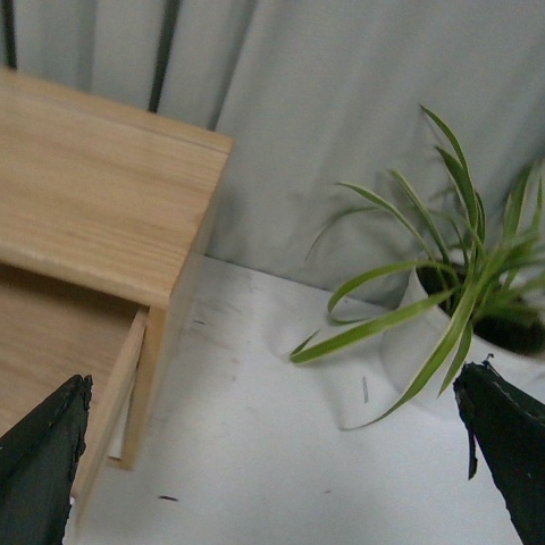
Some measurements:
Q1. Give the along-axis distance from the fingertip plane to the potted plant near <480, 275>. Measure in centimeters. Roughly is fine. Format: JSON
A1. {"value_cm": 30}

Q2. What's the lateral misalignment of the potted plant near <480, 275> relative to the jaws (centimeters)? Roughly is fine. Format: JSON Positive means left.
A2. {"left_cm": -24}

